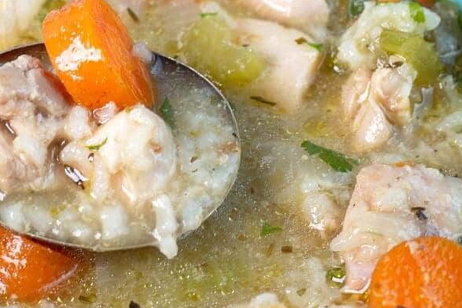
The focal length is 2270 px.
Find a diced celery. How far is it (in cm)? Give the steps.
Location: (219, 52)
Edges: (188, 27), (255, 79)
Size in pixels = √((255 - 188)² + (79 - 27)²) = 85 px
True size ≈ 1.7 cm
Depth = focal length · true size / size in pixels = 2270 · 1.7 / 85 = 45.4 cm
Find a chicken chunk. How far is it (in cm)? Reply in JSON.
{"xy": [402, 215], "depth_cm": 42.7}
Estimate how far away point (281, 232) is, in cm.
43.8
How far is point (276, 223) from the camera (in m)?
0.44
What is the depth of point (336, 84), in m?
0.46
